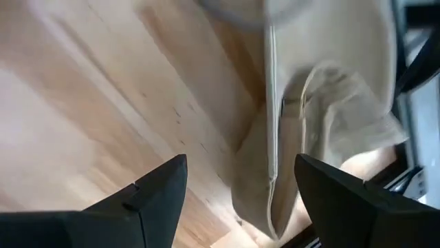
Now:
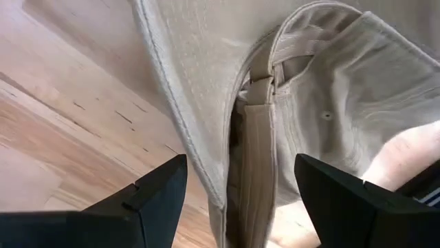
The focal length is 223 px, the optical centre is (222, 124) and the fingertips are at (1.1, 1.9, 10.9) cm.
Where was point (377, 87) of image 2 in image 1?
[349, 121]
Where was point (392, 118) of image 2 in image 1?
[350, 145]
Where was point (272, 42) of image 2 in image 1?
[303, 80]
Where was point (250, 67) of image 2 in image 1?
[286, 93]
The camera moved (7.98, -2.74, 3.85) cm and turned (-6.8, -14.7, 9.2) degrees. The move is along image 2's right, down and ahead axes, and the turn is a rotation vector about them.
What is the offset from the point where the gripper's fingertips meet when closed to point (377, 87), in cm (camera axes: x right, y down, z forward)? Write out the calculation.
Same point in image 1: (349, 121)
Lens distortion: small
Without the rotation = (349, 121) rotated by (6.8, 14.7, -9.2) degrees = (438, 60)
Parallax in x = 438 - 377 = 61 px
Pixels from centre = 438 - 222 = 216 px
Depth = (focal length * move right - pixels from centre * move ahead) / parallax = (223 * 7.98 - 216 * 3.85) / 61 = (1779.54 - 831.6) / 61 = 947.94 / 61 = 15.5 cm
Right of the camera = (x - centre x) * depth / focal length = (377 - 222) * 15.5 / 223 = 10.8 cm
Down from the camera = (y - centre y) * depth / focal length = (87 - 124) * 15.5 / 223 = -2.6 cm
Offset = (right, down, depth) - fingertips = (10.8, -2.6, 15.5) - (1.1, 1.9, 10.9) = (9.7, -4.5, 4.6) cm
Is that point where the fingertips would close? no
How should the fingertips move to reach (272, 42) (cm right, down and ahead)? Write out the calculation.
Same point in image 1: (303, 80)
Lens distortion: small
Without the rotation = (303, 80) rotated by (6.8, 14.7, -9.2) degrees = (368, 23)
Parallax in x = 368 - 272 = 96 px
Pixels from centre = 368 - 222 = 146 px
Depth = (focal length * move right - pixels from centre * move ahead) / parallax = (223 * 7.98 - 146 * 3.85) / 96 = (1779.54 - 562.1) / 96 = 1217.44 / 96 = 12.7 cm
Right of the camera = (x - centre x) * depth / focal length = (272 - 222) * 12.7 / 223 = 2.8 cm
Down from the camera = (y - centre y) * depth / focal length = (42 - 124) * 12.7 / 223 = -4.7 cm
Offset = (right, down, depth) - fingertips = (2.8, -4.7, 12.7) - (1.1, 1.9, 10.9) = (1.7, -6.6, 1.8) cm
Is that point where the fingertips would close? no
